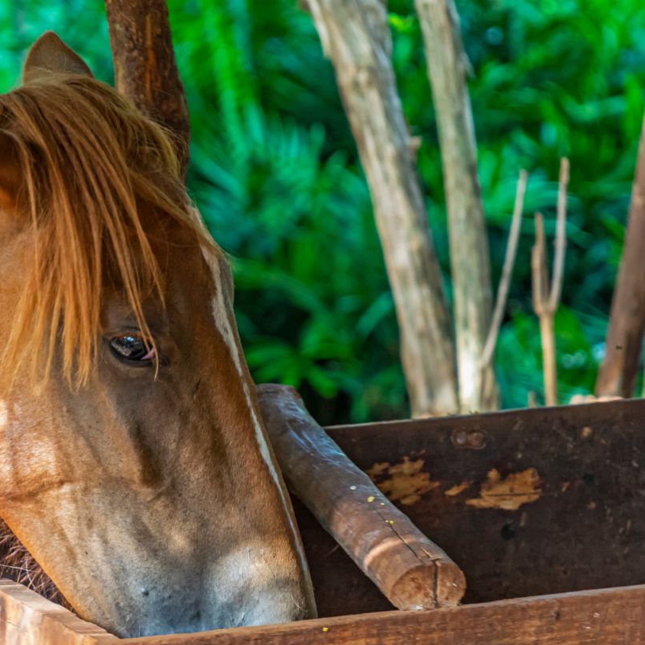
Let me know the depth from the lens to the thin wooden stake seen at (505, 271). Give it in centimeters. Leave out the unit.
301.5
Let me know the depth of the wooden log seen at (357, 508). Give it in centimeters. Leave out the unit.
181.8
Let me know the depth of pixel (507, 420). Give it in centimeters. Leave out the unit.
217.3
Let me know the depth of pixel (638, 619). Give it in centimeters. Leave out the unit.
155.8
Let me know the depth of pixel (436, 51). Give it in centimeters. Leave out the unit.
294.5
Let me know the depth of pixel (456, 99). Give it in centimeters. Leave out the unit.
295.1
